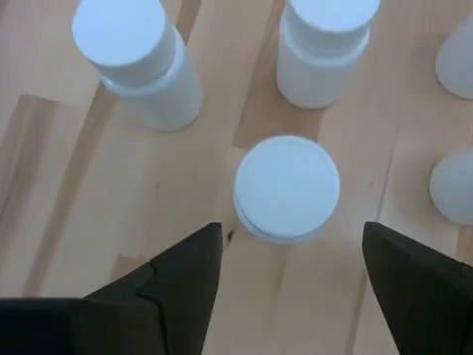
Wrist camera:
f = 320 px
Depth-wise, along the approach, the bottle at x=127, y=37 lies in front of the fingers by 33 millimeters.
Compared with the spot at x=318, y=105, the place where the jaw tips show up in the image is lower.
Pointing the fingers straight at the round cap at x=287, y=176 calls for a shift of 2 millimeters to the left and 19 millimeters up.
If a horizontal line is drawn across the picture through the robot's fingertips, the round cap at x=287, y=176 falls above it.
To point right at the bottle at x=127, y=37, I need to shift 61 millimeters to the left and 63 millimeters up.
